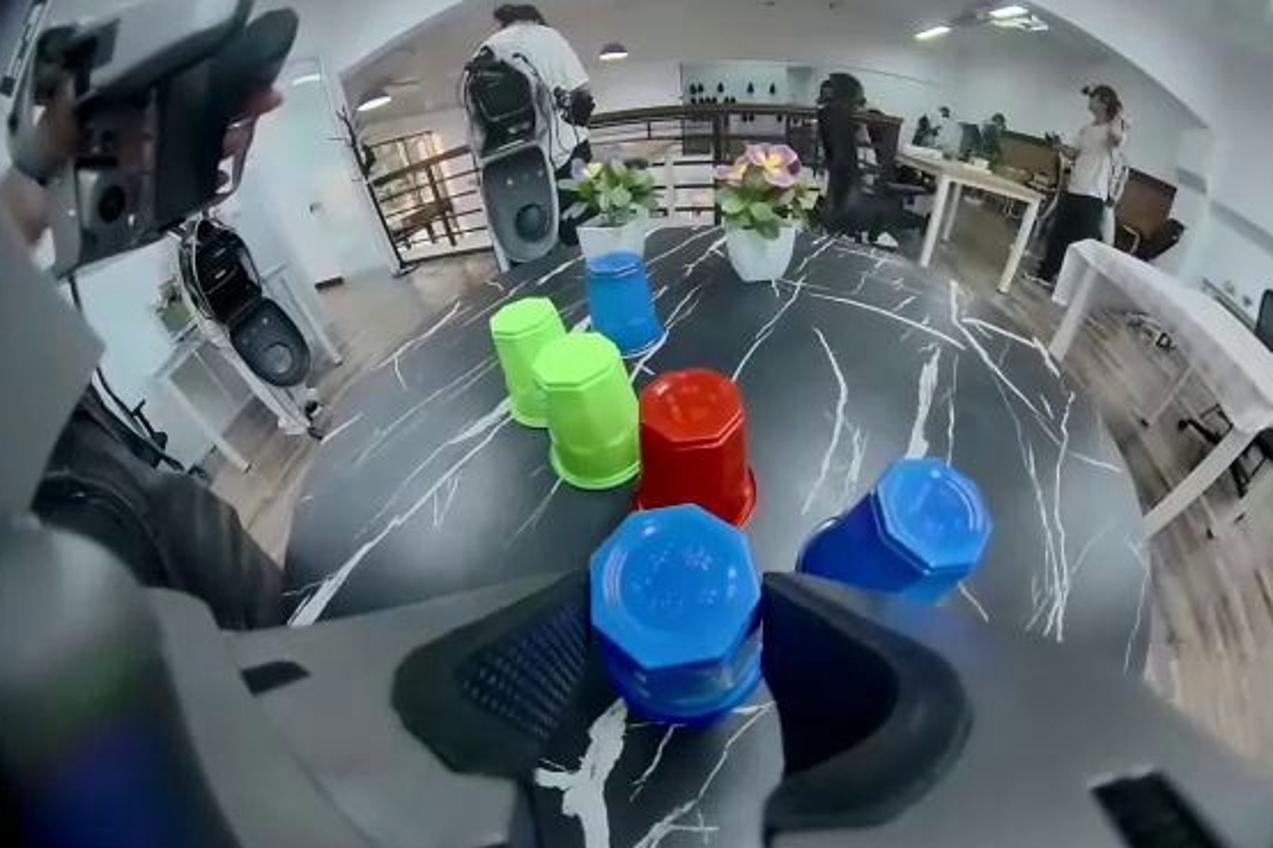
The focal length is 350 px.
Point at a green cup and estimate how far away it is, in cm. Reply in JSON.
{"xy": [582, 380], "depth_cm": 17.4}
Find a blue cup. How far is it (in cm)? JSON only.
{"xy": [619, 295], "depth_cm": 28.3}
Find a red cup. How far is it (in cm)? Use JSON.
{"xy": [695, 453], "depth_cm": 14.3}
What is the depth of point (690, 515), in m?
0.109
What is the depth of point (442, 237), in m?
3.101
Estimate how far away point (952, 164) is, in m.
1.677
